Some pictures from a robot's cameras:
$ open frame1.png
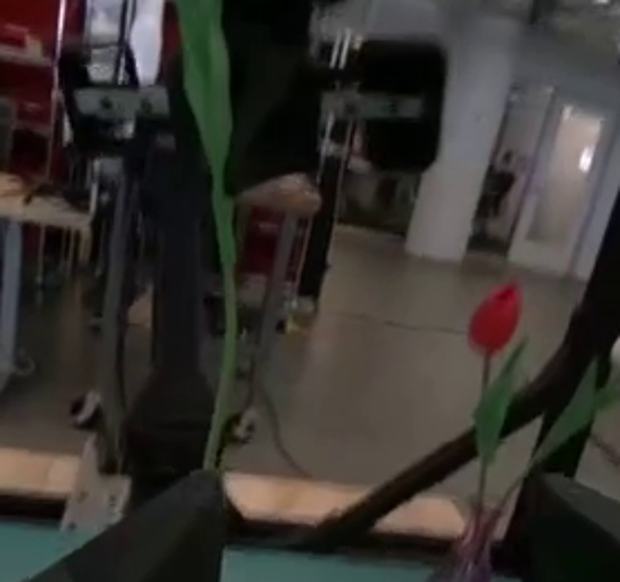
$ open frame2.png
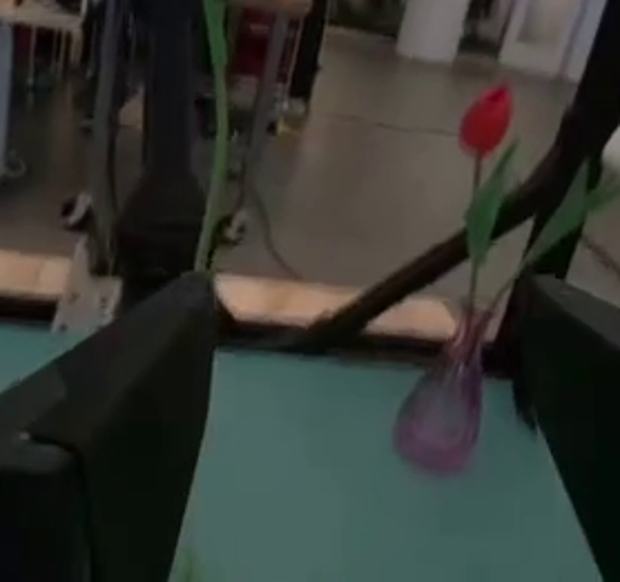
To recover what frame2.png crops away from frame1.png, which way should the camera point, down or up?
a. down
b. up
b.
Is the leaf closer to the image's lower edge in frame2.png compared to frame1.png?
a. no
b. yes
a.
